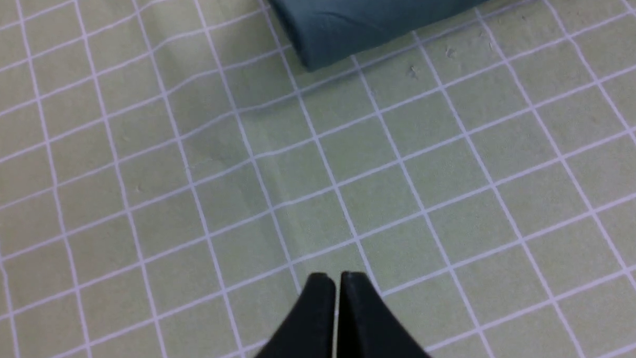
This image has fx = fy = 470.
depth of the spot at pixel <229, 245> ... 319 mm
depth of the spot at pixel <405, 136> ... 327 mm
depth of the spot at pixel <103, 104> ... 367 mm
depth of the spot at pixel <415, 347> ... 81 mm
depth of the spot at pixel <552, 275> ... 288 mm
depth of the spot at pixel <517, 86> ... 328 mm
